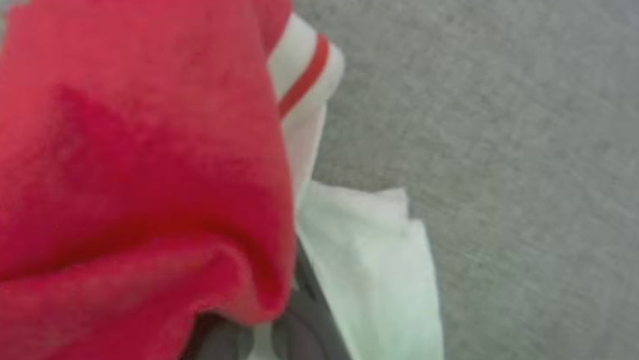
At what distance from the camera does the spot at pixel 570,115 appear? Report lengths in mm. 124 millimetres.
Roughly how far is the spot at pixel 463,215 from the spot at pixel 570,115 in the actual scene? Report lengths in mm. 43 millimetres.
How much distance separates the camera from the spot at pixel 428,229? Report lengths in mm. 107 millimetres.
